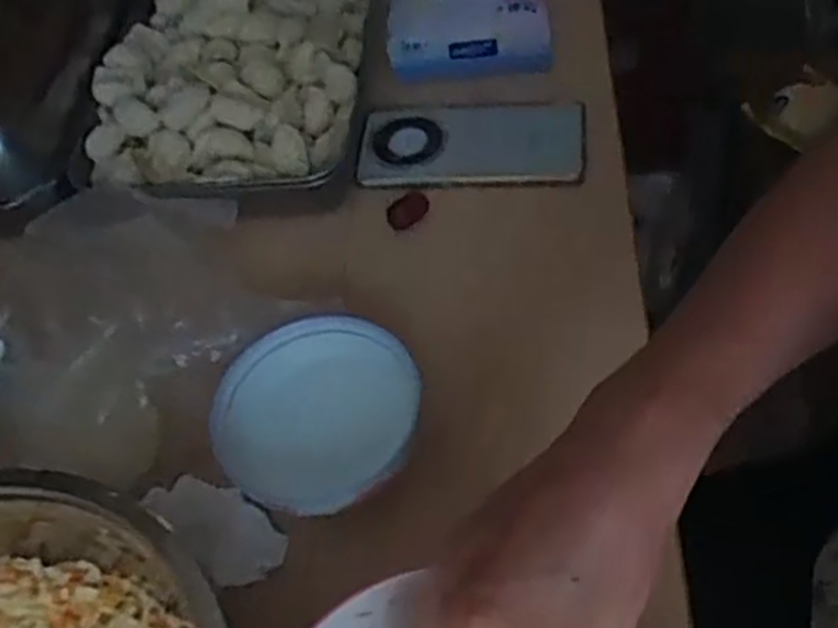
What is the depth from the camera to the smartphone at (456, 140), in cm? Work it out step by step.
Edges: (359, 148), (584, 143)
Actual span across the line of sight ~ 16.5 cm
Apparent span = sqrt((584 - 359)**2 + (148 - 143)**2) = 225 px
Focal length ~ 870 px
Depth = focal length * actual span / apparent span = 870 * 16.5 / 225 = 63.8 cm
